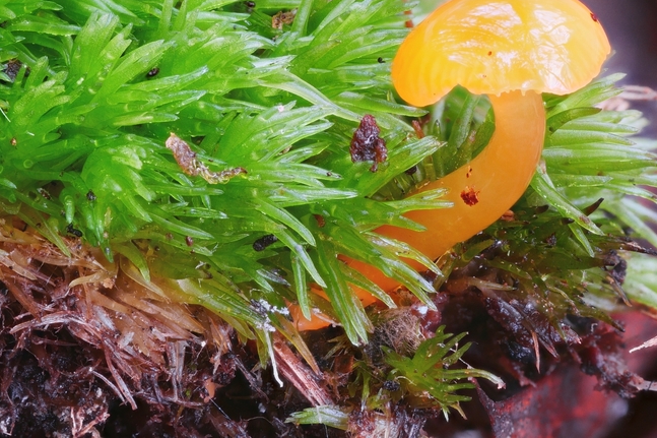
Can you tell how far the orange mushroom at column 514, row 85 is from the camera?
About 5.9 cm.
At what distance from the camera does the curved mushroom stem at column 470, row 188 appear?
About 6.2 cm.
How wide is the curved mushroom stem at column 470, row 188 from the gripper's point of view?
About 0.4 cm.
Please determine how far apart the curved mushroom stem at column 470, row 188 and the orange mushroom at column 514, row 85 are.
About 0.7 cm.
